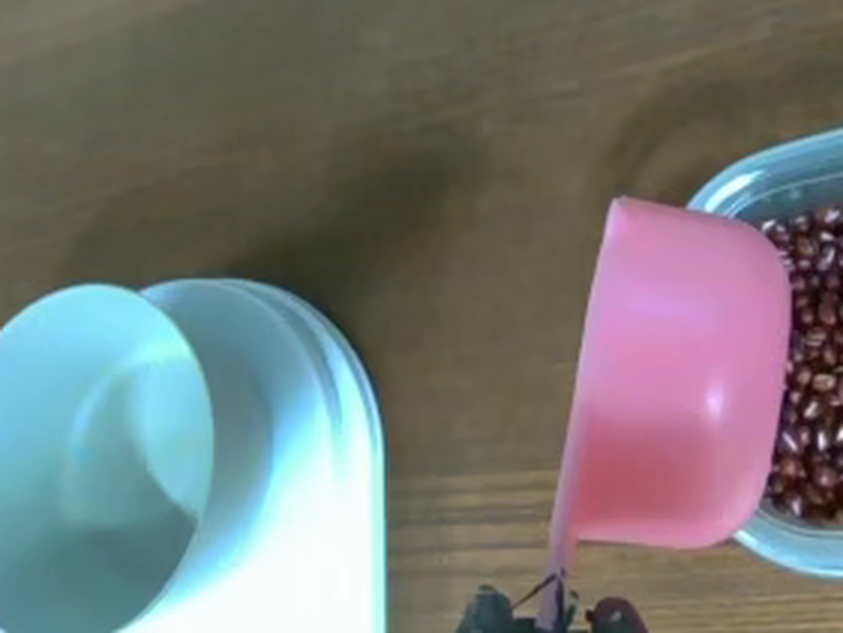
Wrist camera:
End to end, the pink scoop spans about four centimetres.
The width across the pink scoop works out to two centimetres.
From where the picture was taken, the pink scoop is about eleven centimetres away.
